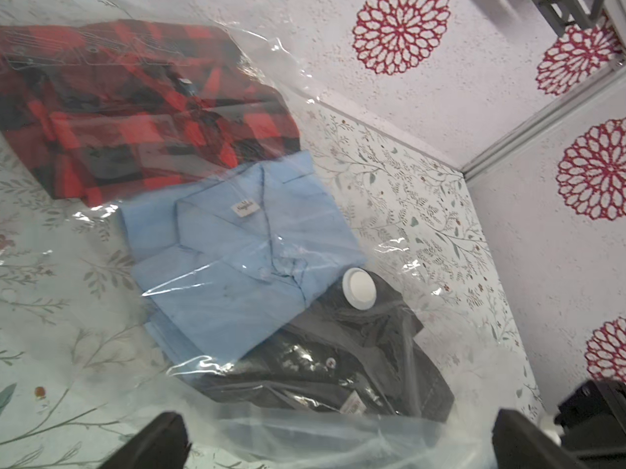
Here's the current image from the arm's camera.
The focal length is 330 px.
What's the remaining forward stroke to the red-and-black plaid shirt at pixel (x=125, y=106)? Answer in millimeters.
302
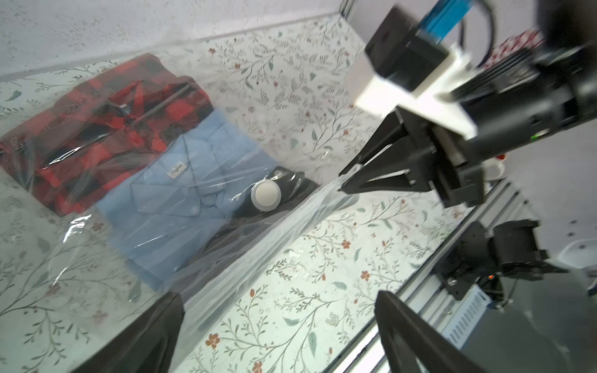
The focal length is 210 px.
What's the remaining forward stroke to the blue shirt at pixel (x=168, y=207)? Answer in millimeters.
246
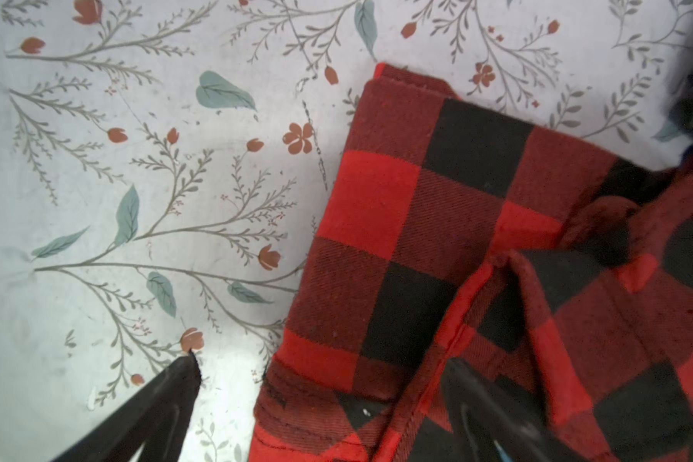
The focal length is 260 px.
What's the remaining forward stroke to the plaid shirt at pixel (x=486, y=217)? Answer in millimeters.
47
